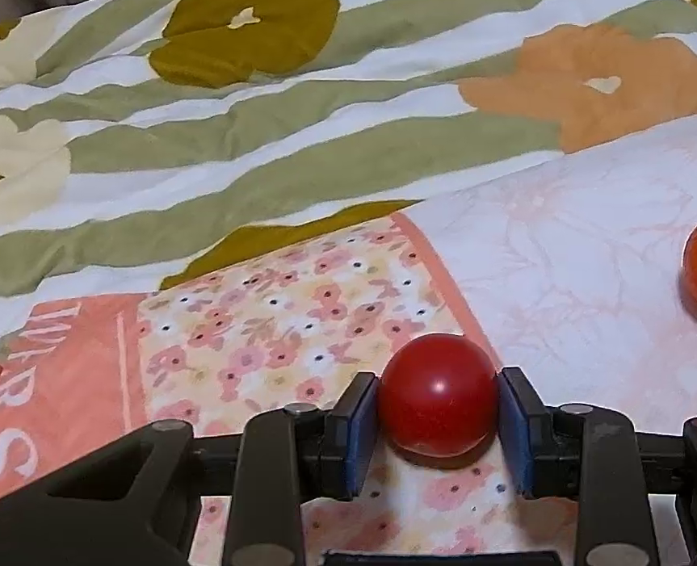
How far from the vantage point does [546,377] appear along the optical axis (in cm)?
16.5

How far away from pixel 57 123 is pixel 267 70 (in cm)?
26.8

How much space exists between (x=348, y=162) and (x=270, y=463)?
459 mm

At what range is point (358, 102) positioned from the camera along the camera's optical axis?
58.6 cm

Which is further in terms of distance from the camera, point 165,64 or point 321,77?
point 165,64

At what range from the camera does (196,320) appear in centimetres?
20.2

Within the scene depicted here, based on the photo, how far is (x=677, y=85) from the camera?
53.2 cm

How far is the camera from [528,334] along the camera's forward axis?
0.175 m

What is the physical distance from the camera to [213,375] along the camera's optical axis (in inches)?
7.29

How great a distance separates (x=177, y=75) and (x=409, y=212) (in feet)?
1.902

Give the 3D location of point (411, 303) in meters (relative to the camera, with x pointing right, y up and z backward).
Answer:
(0.020, -0.006, -0.192)

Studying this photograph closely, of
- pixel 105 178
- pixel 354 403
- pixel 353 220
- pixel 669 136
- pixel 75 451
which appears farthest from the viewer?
pixel 105 178

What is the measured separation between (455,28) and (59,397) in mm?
605

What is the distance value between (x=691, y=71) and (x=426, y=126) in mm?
306

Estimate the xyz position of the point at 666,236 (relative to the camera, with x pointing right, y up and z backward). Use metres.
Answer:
(0.111, 0.015, -0.190)

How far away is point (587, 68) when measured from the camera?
1.887 feet

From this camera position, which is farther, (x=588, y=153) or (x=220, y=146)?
(x=220, y=146)

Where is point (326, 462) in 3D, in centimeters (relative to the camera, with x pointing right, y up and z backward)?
(-0.5, -3.2, -10.6)

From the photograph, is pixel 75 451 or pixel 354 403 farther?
pixel 75 451

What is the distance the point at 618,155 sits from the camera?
0.227 m

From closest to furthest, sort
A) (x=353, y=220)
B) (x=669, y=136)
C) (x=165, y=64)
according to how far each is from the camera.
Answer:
(x=669, y=136) < (x=353, y=220) < (x=165, y=64)

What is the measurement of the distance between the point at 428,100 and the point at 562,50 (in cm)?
18.1

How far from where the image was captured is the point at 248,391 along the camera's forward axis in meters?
0.179
